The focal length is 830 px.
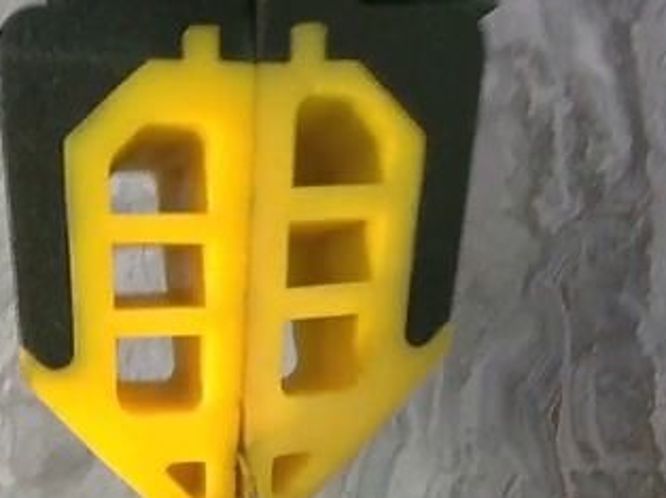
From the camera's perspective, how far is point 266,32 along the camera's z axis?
3.32 inches

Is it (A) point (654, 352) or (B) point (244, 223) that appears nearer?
(B) point (244, 223)

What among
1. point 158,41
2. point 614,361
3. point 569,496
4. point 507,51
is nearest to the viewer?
point 158,41

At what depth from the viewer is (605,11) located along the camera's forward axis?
0.438 meters

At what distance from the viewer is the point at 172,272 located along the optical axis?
9.5 cm

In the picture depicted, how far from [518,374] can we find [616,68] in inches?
6.91

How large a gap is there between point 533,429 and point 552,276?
0.222 feet

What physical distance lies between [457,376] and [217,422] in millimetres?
238

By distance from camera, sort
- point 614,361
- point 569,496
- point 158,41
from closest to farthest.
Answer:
point 158,41
point 569,496
point 614,361

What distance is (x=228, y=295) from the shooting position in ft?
0.299

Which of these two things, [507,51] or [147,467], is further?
[507,51]

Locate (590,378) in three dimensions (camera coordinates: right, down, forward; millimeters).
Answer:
(100, 51, 339)

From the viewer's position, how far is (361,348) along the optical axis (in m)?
0.100

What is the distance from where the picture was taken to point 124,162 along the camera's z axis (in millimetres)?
89

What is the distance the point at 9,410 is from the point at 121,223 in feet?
0.702

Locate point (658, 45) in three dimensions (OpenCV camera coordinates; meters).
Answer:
(0.161, -0.102, 0.437)

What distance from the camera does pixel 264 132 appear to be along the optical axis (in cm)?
8.7

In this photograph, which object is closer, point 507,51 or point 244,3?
point 244,3

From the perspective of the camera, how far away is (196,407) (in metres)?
0.094

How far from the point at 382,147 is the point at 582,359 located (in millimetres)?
271

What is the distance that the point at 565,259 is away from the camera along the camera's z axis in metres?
0.362

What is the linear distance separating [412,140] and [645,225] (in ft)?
1.032

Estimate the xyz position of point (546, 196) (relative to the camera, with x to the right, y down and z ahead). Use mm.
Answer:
(91, -23, 375)
